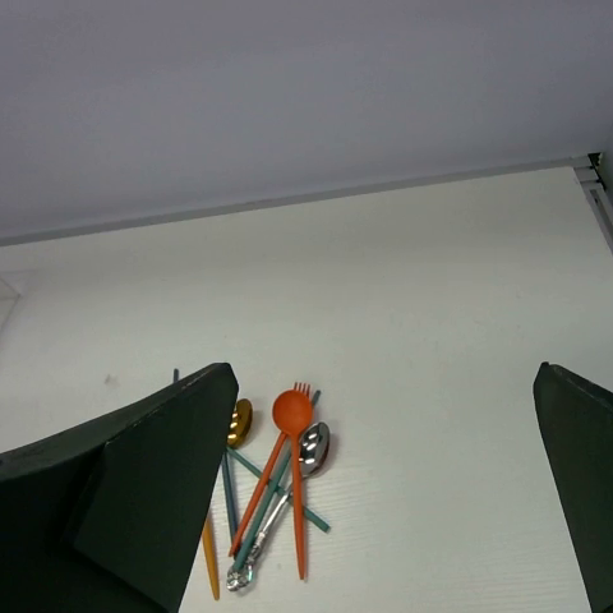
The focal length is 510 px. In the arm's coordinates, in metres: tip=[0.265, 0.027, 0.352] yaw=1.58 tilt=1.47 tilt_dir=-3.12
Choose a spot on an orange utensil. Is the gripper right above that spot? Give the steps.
Orange utensil: at (293, 405)
Going straight down, the gripper lands at: (432, 563)
Offset right in the picture ≈ -0.135 m
Offset up in the picture ≈ 0.145 m
Picture right, in the arm's axes = (cos(yaw), sin(yaw)) = (cos(1.58), sin(1.58)) = (-0.009, 1.000)
Picture up, in the arm's axes = (-sin(yaw), cos(yaw)) = (-1.000, -0.009)
Move = offset right * picture right + offset up * picture up = -0.135 * (-0.009, 1.000) + 0.145 * (-1.000, -0.009) = (-0.144, -0.136) m
Goal = tip + move = (0.265, 0.027) + (-0.144, -0.136) = (0.121, -0.109) m
Distance to move = sqrt((-0.144)^2 + (-0.136)^2) = 0.198 m
Lined up (within 0.02 m)? 0.198 >= 0.02, so no
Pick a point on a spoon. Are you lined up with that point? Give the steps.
Spoon: at (316, 437)
Going straight down, the gripper lands at: (432, 563)
Offset right in the picture ≈ -0.107 m
Offset up in the picture ≈ 0.109 m
Picture right, in the arm's axes = (cos(yaw), sin(yaw)) = (cos(1.58), sin(1.58)) = (-0.009, 1.000)
Picture up, in the arm's axes = (-sin(yaw), cos(yaw)) = (-1.000, -0.009)
Move = offset right * picture right + offset up * picture up = -0.107 * (-0.009, 1.000) + 0.109 * (-1.000, -0.009) = (-0.108, -0.108) m
Goal = tip + move = (0.265, 0.027) + (-0.108, -0.108) = (0.157, -0.081) m
Distance to move = sqrt((-0.108)^2 + (-0.108)^2) = 0.153 m
Lined up (within 0.02 m)? 0.153 >= 0.02, so no
